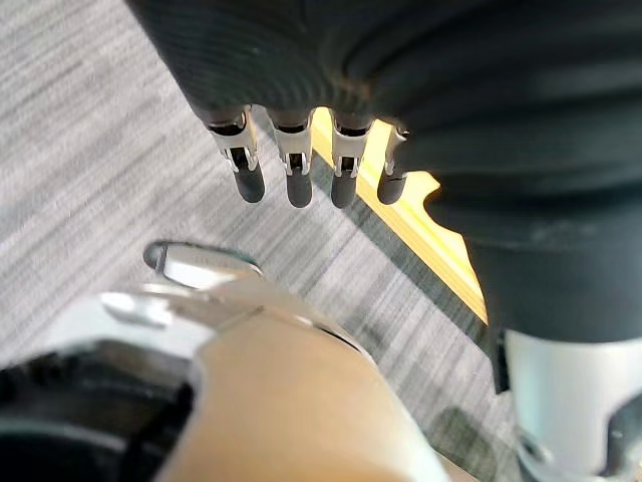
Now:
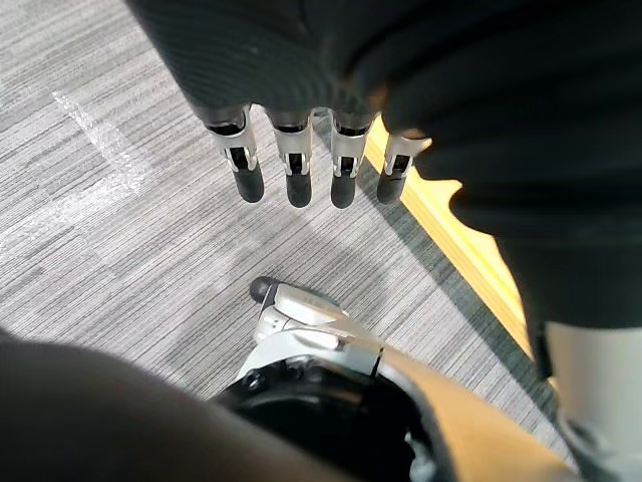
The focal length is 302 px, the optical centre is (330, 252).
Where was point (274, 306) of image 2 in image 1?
[163, 273]
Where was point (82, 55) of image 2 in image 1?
out of view
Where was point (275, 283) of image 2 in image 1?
[166, 245]
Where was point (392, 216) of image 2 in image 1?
hidden
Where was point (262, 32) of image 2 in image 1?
on the gripper
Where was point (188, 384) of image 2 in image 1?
hidden
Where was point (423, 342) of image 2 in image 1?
[342, 285]
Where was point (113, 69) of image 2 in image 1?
out of view
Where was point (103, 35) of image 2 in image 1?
out of view
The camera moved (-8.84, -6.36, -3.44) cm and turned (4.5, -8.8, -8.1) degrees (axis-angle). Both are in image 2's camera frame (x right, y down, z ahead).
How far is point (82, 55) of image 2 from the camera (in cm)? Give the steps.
Same point in image 1: out of view, so can't triangulate
Depth by eye ≈ 62.8 cm
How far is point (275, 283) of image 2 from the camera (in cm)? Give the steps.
Same point in image 1: (166, 245)
Lens distortion: small
Without the rotation = (166, 245) rotated by (-4.5, 8.8, 8.1) degrees = (223, 250)
Disparity in x = 223 - 275 = -52 px
Pixels from centre = 223 - 330 = -107 px
Depth = (focal length · move right - pixels from centre · move ahead) / disparity = (302 · (-8.84) - (-107) · (-3.44)) / (-52) = (-2669.68 - 368.08) / (-52) = -3037.76 / (-52) = 58.4 cm
